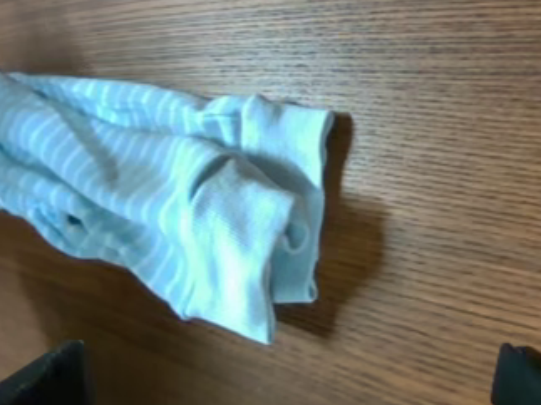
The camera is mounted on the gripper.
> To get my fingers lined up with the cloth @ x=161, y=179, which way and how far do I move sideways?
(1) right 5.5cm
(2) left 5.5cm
2
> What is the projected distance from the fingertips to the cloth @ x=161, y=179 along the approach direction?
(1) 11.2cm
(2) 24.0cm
1
